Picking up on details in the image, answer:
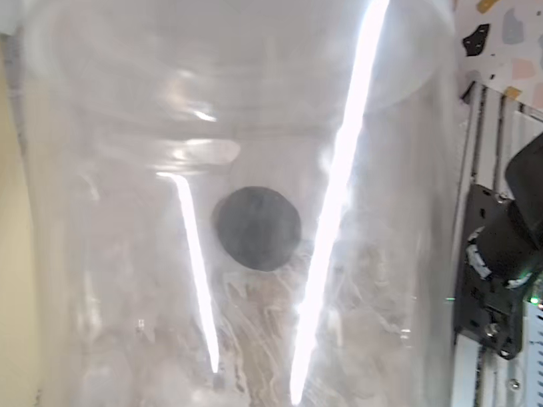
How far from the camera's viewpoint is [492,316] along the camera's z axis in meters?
0.44

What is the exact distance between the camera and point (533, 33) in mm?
644

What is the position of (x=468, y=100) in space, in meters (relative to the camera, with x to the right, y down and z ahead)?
(0.281, -0.130, 0.686)

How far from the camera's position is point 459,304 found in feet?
1.45

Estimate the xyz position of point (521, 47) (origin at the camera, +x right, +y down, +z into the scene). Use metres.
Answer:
(0.334, -0.189, 0.658)

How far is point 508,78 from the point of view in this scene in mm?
685

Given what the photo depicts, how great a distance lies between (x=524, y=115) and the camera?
0.70 metres

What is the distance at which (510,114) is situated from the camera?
2.267ft

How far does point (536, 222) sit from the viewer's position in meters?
0.40

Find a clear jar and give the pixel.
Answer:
(246, 281)

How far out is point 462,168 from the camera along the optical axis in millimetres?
588
